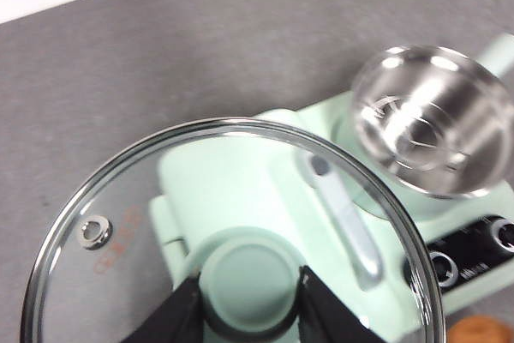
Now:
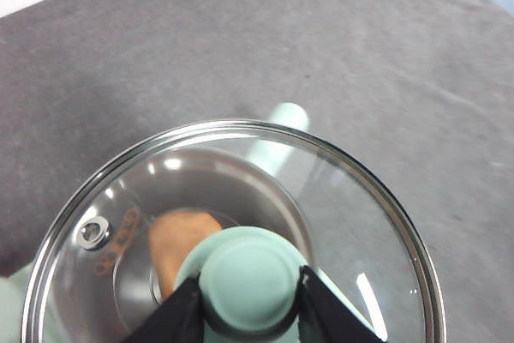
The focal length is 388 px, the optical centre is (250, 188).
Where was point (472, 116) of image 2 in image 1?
out of view
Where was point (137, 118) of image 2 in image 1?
[361, 36]
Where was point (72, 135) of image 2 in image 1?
[312, 40]
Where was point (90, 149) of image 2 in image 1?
[324, 53]
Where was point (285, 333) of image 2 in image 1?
moved
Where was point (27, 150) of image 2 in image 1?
[281, 45]
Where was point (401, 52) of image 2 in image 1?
out of view
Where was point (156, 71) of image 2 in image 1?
[380, 1]
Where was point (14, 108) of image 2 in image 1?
[274, 13]
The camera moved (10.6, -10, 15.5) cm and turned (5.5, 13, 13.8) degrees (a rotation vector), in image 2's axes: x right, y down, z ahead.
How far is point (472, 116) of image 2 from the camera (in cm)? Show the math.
Same point in image 1: out of view, so can't triangulate
Estimated depth ≈ 51.6 cm
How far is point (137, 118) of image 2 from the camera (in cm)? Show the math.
Same point in image 1: (361, 36)
Lens distortion: small
Without the rotation = (361, 36) rotated by (-5.5, -13, -13.8) degrees = (236, 70)
Shift in x = 236 - 137 = 99 px
Pixels from centre = 236 - 250 = -14 px
Depth = (focal length · move right - pixels from centre · move ahead) / shift = (388 · 10.6 - (-14) · 15.5) / 99 = (4112.8 - (-217)) / 99 = 4329.8 / 99 = 43.7 cm
